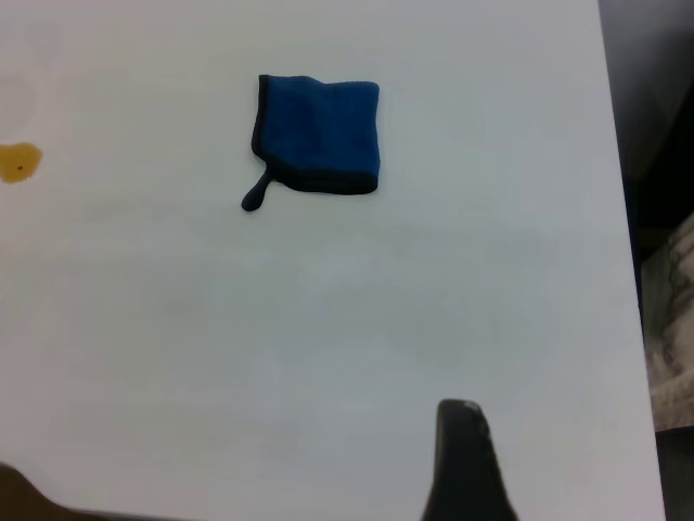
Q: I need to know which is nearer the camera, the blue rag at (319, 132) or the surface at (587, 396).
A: surface at (587, 396)
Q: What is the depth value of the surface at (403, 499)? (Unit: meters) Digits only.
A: 0.45
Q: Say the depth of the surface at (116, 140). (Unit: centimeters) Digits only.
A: 59
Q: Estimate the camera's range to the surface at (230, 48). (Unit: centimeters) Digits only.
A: 65
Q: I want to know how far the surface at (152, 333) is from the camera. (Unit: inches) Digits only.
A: 20
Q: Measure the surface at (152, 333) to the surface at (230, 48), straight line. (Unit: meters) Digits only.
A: 0.30
